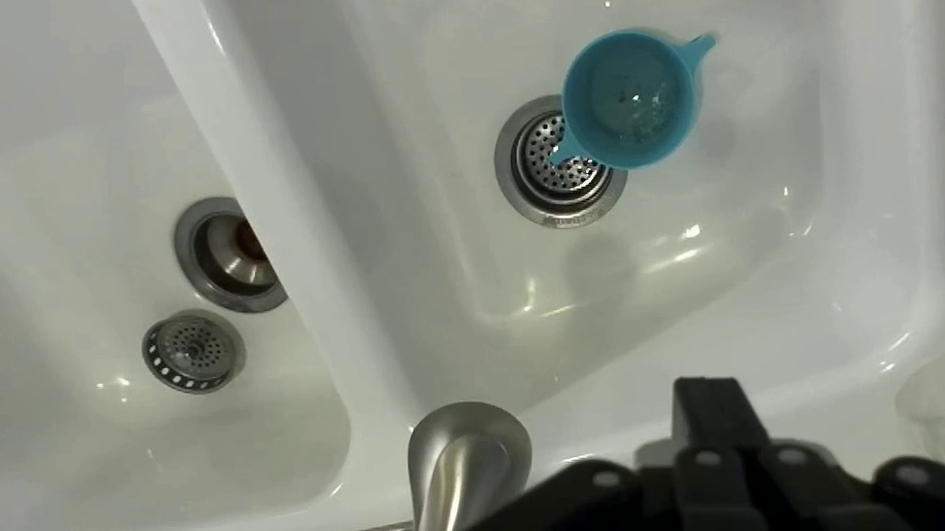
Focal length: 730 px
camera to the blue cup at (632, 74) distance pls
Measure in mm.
551 mm
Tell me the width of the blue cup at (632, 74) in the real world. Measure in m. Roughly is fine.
0.10 m
